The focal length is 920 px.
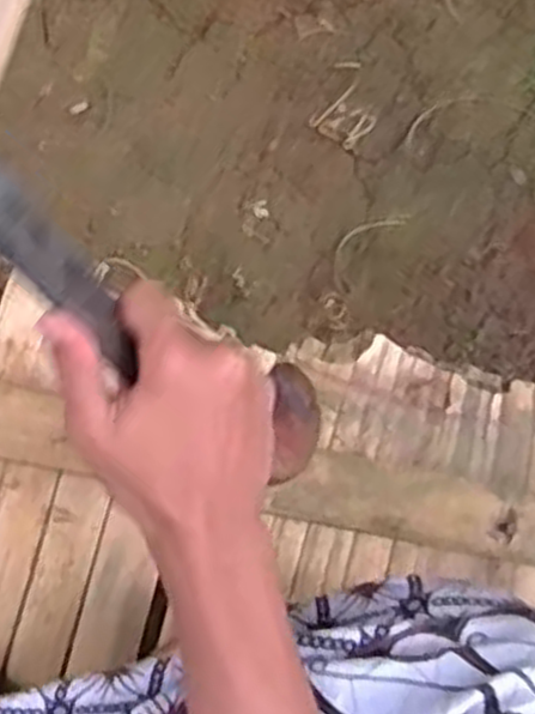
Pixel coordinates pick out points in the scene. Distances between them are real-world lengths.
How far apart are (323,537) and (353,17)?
823 mm

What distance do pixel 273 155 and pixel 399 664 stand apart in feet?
2.65

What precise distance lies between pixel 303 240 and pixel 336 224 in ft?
0.15

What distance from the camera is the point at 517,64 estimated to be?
118.3 centimetres

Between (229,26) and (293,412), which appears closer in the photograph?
(293,412)

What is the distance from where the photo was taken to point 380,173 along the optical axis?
1138 millimetres

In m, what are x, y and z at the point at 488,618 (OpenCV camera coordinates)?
(0.095, 0.114, 0.427)

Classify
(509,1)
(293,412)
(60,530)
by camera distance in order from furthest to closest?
1. (509,1)
2. (60,530)
3. (293,412)

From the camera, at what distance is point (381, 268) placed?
43.67 inches

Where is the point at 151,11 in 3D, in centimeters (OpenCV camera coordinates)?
(-14.9, -44.3, 114.2)

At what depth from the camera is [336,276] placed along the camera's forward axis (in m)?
1.10

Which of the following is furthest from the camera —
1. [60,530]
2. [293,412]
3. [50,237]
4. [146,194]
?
[146,194]

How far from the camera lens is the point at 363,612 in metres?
0.45

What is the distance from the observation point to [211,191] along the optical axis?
1.10m

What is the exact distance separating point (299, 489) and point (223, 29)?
30.79 inches

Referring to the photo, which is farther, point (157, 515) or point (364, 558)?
point (364, 558)

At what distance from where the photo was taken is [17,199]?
1.139 ft

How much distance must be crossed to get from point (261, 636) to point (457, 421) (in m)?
0.25

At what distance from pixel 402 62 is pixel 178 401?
90.2 centimetres

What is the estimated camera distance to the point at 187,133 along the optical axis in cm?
111.4

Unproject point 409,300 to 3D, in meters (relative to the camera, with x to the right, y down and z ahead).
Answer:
(0.162, -0.068, 1.100)

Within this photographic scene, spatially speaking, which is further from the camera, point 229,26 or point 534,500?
point 229,26

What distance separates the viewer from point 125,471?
0.39 metres
